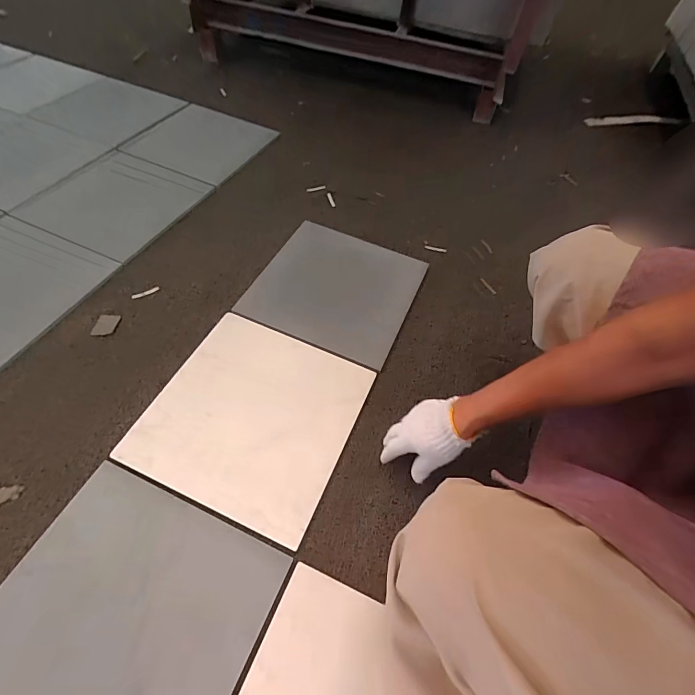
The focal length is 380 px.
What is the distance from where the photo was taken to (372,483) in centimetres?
56.8

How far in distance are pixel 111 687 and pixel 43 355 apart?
49.7 cm

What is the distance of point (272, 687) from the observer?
425mm

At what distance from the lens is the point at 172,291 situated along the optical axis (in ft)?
2.460

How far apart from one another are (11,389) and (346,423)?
537 millimetres

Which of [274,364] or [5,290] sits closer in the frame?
[274,364]

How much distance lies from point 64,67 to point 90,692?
173.0 centimetres

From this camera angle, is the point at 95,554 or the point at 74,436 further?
the point at 74,436

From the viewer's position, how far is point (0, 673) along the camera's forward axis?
1.325 feet

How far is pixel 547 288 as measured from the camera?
42.7 cm

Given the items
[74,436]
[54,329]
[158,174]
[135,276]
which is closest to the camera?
[74,436]

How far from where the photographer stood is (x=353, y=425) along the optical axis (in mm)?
618

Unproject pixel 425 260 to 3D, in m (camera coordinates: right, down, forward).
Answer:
(0.175, -0.196, 0.855)

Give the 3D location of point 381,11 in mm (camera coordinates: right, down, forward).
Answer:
(104, -1038, 1179)

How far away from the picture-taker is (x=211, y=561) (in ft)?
1.633

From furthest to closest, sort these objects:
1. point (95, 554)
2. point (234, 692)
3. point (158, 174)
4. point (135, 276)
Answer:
point (158, 174), point (135, 276), point (95, 554), point (234, 692)

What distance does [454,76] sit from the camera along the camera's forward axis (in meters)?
1.221

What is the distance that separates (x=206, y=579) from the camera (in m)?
0.487

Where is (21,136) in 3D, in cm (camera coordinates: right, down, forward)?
(-91.8, -59.3, 107.4)

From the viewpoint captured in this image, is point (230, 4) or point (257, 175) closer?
point (257, 175)

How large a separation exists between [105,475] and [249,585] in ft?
0.831

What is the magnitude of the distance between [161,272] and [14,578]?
0.533m

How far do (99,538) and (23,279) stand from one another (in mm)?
618
